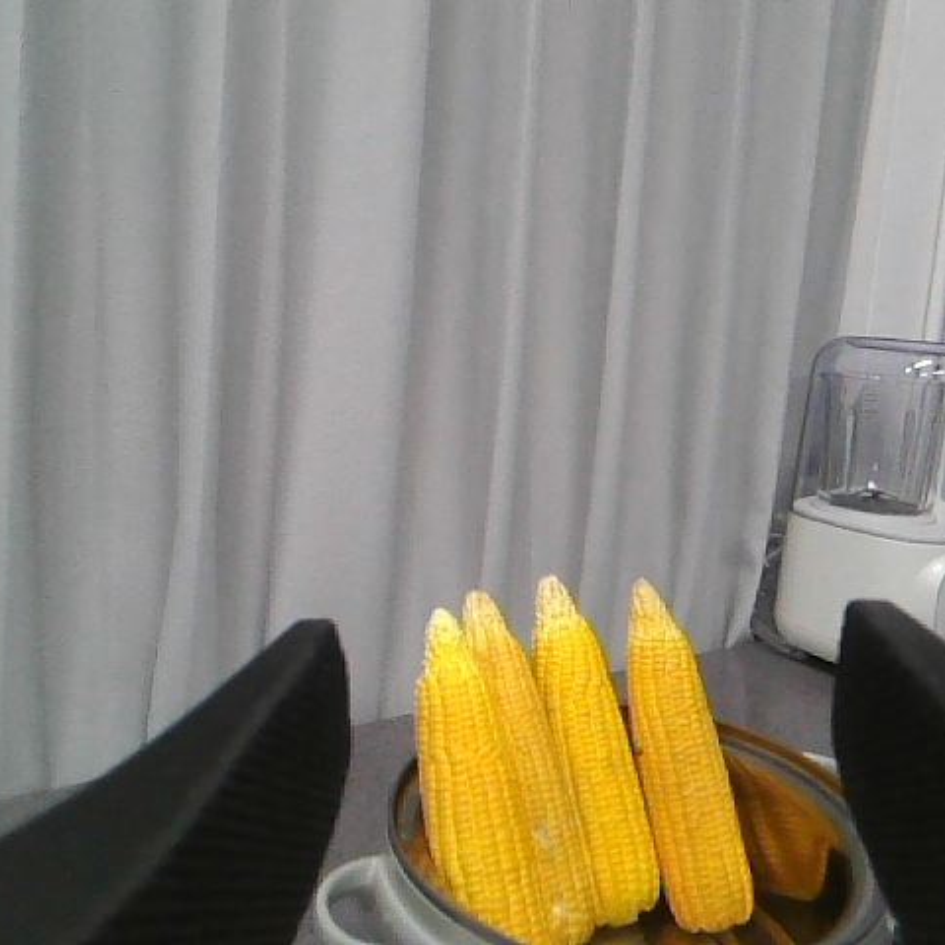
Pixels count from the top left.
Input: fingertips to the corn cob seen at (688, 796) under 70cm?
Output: Yes
